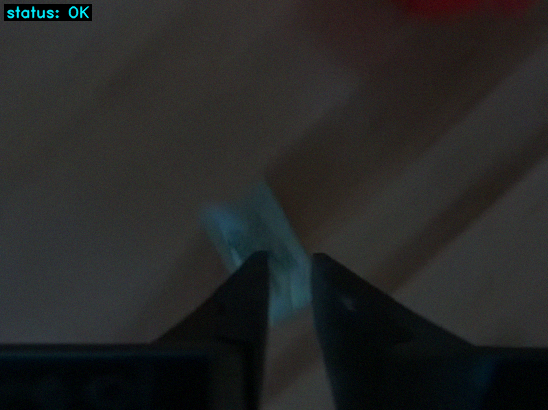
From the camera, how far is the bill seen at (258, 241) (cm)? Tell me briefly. The bill seen at (258, 241) sits 16.5 centimetres from the camera.
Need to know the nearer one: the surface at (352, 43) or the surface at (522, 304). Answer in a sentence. Between the surface at (352, 43) and the surface at (522, 304), the one that comes first in depth is the surface at (352, 43).
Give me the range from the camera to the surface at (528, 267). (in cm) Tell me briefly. The surface at (528, 267) is at a depth of 19.1 centimetres.
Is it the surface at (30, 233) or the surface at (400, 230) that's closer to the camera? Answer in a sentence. Comparing the surface at (30, 233) with the surface at (400, 230), the nearer to the camera is the surface at (30, 233).
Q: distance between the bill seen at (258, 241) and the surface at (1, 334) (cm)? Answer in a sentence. Going straight from the bill seen at (258, 241) to the surface at (1, 334) covers 11.8 centimetres.
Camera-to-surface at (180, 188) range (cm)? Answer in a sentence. The range from the camera to the surface at (180, 188) is 15.8 centimetres.
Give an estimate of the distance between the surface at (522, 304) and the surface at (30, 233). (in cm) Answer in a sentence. distance from the surface at (522, 304) to the surface at (30, 233) is roughly 23.8 centimetres
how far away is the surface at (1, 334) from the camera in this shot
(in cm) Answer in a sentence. The surface at (1, 334) lies at roughly 15.3 centimetres from the camera.
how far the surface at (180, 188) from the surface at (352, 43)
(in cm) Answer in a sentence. The distance from the surface at (180, 188) to the surface at (352, 43) is 9.7 centimetres.
